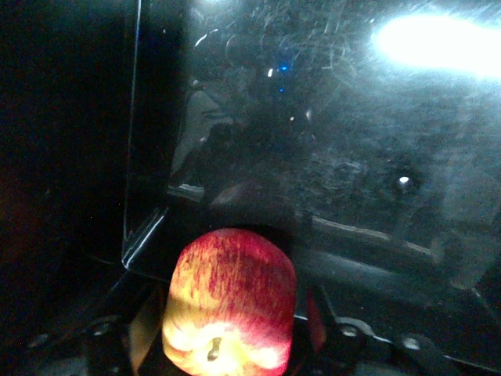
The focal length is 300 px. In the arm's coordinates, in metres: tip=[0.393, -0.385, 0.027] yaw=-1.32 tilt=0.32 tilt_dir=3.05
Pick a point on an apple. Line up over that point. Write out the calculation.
Apple: pixel (228, 316)
Going straight down, the gripper lands at: (233, 306)
Error right in the picture ≈ 0.004 m
Error up in the picture ≈ 0.023 m (measured in the arm's xy plane; from this camera angle, the point appears below the landing spot)
Picture right, in the arm's axes = (cos(yaw), sin(yaw)) = (cos(-1.32), sin(-1.32)) = (0.248, -0.969)
Picture up, in the arm's axes = (-sin(yaw), cos(yaw)) = (0.969, 0.248)
Move = error right · picture right + error up · picture up = 0.004 · (0.248, -0.969) + 0.023 · (0.969, 0.248) = (0.023, 0.002) m
Goal = tip + move = (0.393, -0.385) + (0.023, 0.002) = (0.416, -0.383) m
Distance to move = √(0.023² + 0.002²) = 0.023 m
Lined up before the move (within 0.02 m)? 0.023 ≥ 0.02, so no
